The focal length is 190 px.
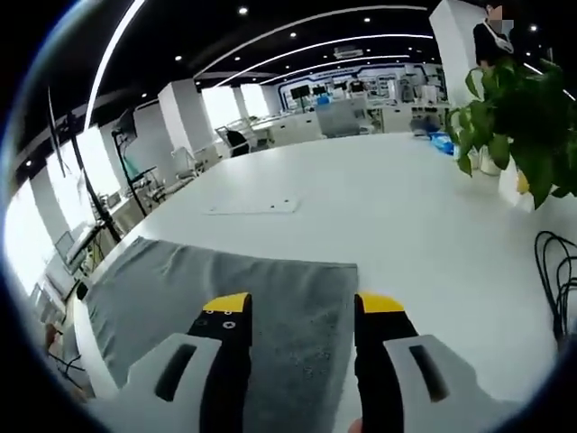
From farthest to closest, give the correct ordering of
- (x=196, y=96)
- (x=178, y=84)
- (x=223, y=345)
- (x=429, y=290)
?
(x=196, y=96) → (x=178, y=84) → (x=429, y=290) → (x=223, y=345)

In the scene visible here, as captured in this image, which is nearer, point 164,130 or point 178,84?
point 178,84

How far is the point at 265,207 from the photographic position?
1.376ft

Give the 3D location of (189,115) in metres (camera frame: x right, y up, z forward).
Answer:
(-2.498, 2.220, 3.527)

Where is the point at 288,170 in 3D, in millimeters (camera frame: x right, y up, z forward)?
(-29, 128, 593)

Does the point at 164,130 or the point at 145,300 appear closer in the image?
the point at 145,300

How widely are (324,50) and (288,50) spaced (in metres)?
1.385

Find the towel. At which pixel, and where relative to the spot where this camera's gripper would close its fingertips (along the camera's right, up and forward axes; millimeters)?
[180,280], offset (-217, -66, 148)

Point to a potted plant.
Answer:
(518, 117)

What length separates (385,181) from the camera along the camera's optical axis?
0.383 metres

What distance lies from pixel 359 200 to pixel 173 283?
14.85 inches

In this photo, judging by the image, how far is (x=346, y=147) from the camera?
0.665m

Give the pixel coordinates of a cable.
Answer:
(554, 262)

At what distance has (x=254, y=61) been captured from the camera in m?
4.175

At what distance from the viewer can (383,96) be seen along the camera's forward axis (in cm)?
493.2

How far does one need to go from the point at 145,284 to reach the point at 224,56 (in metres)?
4.775

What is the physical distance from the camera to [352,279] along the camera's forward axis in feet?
0.690

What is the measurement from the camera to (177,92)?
122.41 inches

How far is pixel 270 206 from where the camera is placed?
420 mm

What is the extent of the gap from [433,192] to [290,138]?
2554 millimetres
